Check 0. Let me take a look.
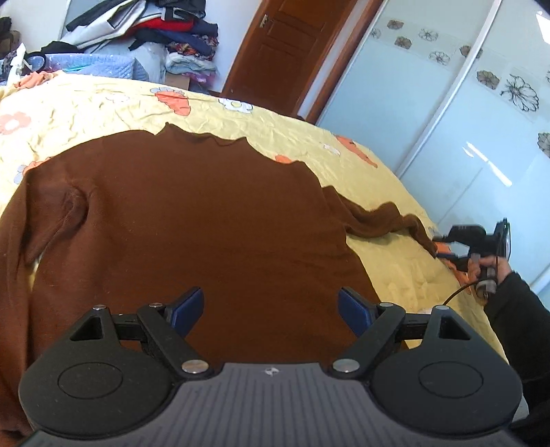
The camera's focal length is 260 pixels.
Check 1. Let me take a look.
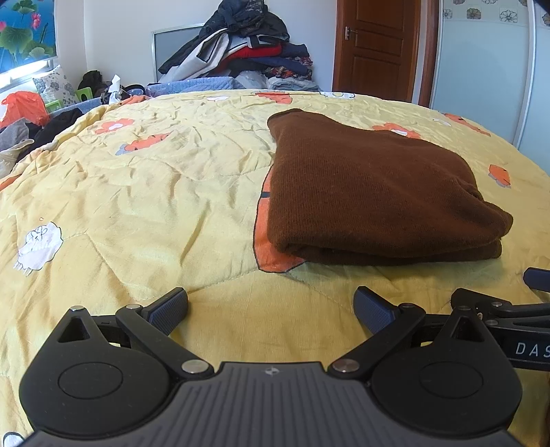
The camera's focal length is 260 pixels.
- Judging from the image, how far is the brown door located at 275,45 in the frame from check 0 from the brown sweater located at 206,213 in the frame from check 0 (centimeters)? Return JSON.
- {"estimate_cm": 248.7}
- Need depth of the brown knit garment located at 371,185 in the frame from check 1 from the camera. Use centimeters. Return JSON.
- {"estimate_cm": 16.7}
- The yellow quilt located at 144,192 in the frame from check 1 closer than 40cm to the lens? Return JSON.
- {"estimate": true}
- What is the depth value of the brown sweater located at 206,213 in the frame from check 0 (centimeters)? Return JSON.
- {"estimate_cm": 30.1}
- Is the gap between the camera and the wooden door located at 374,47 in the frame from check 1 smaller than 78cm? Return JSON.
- {"estimate": false}
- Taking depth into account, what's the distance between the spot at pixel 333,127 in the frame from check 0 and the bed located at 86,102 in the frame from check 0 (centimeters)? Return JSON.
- {"estimate_cm": 138.4}
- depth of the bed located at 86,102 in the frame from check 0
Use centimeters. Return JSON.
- {"estimate_cm": 38.0}
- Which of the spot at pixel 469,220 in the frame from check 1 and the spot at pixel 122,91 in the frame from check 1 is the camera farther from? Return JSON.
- {"estimate": "spot at pixel 122,91 in the frame from check 1"}
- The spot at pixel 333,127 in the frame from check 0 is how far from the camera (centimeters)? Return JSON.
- {"estimate_cm": 146.9}
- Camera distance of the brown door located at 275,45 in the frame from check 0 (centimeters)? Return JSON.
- {"estimate_cm": 203.6}
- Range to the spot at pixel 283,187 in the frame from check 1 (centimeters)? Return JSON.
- {"estimate_cm": 18.4}
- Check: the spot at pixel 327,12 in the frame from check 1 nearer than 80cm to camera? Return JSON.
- {"estimate": false}
